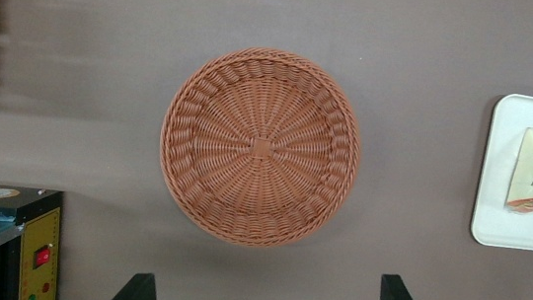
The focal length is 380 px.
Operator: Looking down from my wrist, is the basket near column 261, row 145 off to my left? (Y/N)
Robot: Y
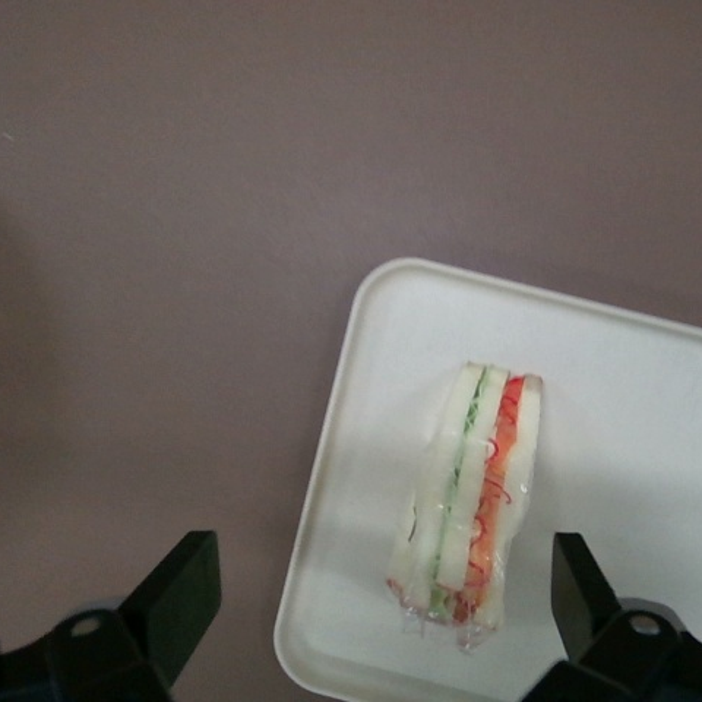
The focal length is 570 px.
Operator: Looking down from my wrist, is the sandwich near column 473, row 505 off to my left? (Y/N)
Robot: N
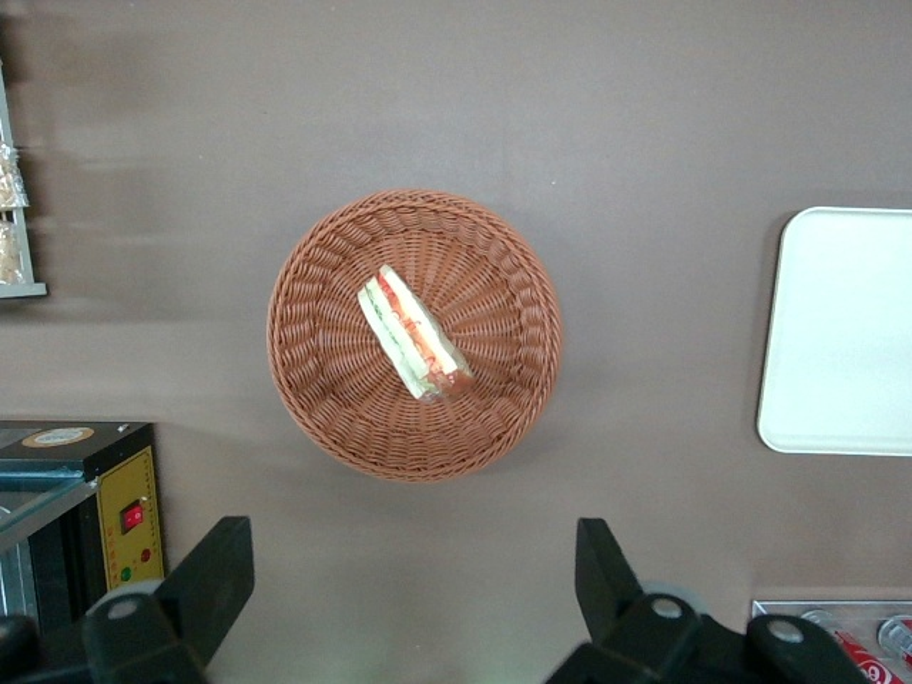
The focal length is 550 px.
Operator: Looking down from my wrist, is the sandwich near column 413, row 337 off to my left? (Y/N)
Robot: Y
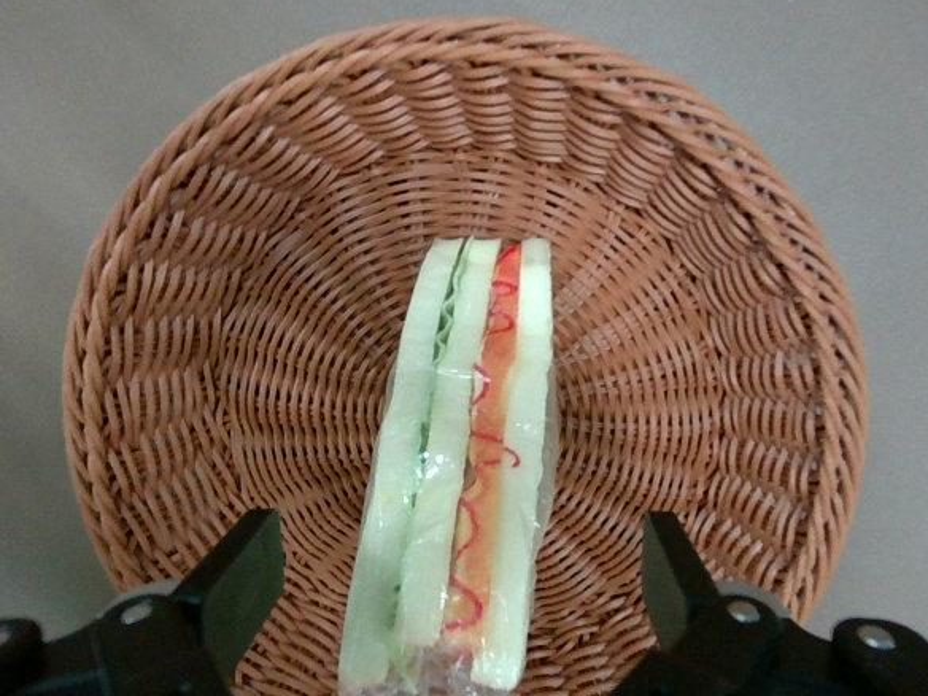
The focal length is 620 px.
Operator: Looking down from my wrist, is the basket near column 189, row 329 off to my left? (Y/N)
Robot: Y
